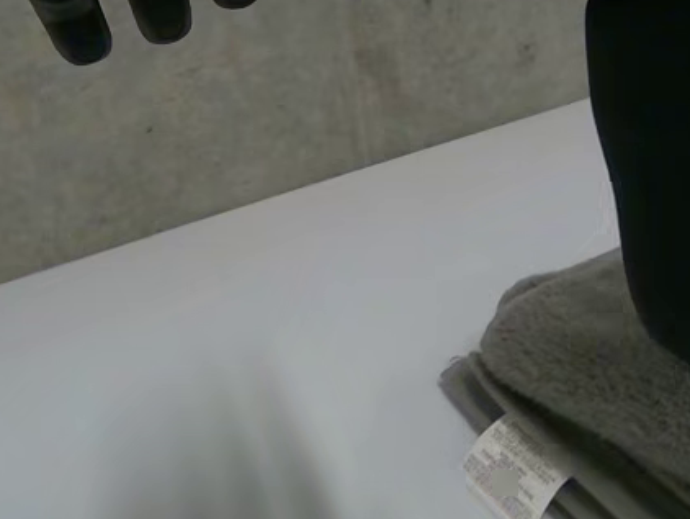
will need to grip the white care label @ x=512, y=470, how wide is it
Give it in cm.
Roughly 4.1 centimetres.

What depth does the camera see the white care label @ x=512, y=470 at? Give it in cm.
Roughly 26.2 centimetres.

